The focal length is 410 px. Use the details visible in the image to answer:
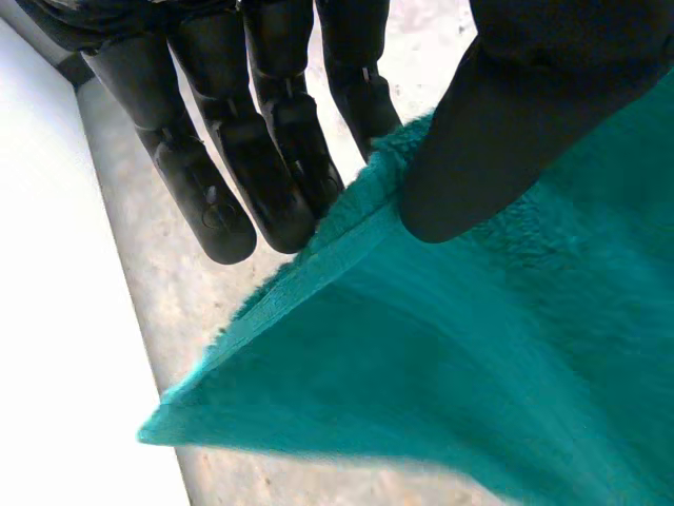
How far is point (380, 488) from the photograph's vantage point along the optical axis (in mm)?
507

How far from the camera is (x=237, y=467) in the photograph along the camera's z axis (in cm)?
55.7

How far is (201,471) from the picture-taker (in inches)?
22.43

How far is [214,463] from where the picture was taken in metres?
0.568

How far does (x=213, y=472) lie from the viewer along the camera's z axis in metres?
0.564
